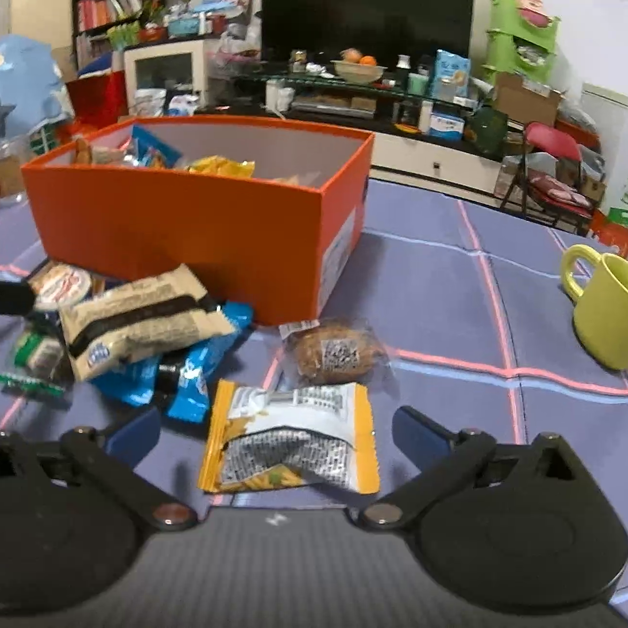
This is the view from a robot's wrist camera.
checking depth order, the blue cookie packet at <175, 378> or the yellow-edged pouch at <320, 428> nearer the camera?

the yellow-edged pouch

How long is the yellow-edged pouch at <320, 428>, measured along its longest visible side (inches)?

3.2 inches

